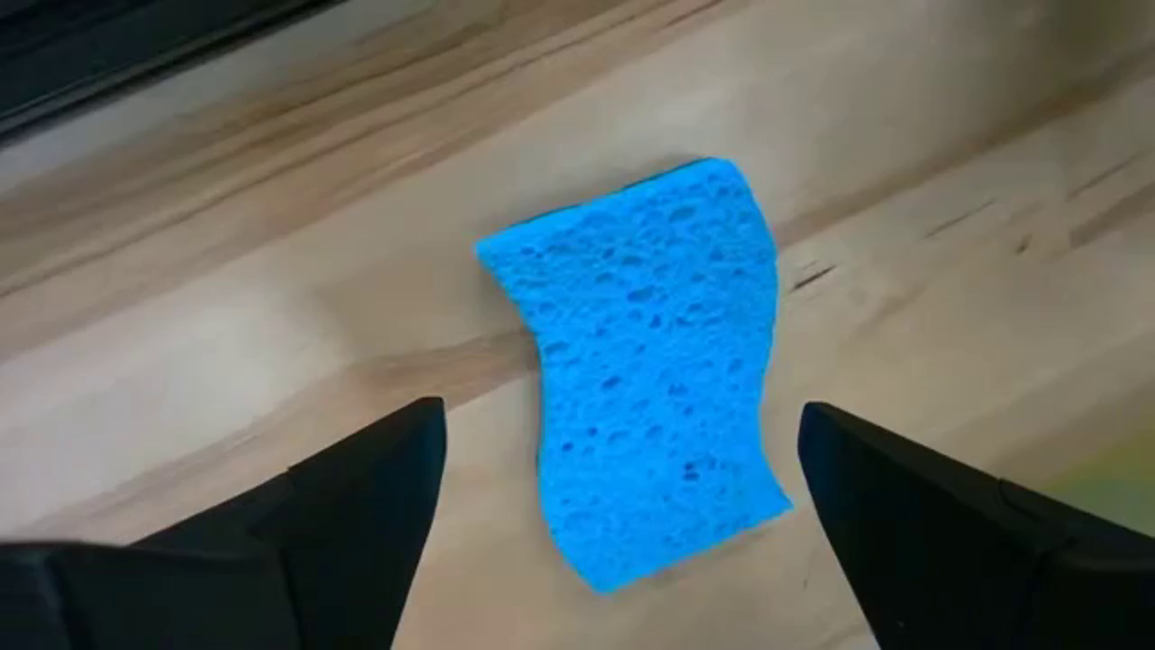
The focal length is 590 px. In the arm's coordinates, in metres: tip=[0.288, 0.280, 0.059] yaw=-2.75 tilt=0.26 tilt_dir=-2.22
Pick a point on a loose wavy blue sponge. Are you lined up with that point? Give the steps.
Loose wavy blue sponge: at (652, 362)
Where the gripper would land: (593, 380)
Error right in the image ≈ 0.015 m
Error up in the image ≈ 0.003 m
Image right, in the arm's axes = (cos(yaw), sin(yaw)) = (cos(-2.75), sin(-2.75)) = (-0.924, -0.382)
Image up, in the arm's axes = (-sin(yaw), cos(yaw)) = (0.382, -0.924)
Move = error right × image right + error up × image up = 0.015 × (-0.924, -0.382) + 0.003 × (0.382, -0.924) = (-0.013, -0.009) m
New position = tip + move = (0.288, 0.280) + (-0.013, -0.009) = (0.275, 0.271) m
Distance to move = √((-0.013)² + (-0.009)²) = 0.016 m
Lined up (within 0.02 m)? 0.016 < 0.02, so yes
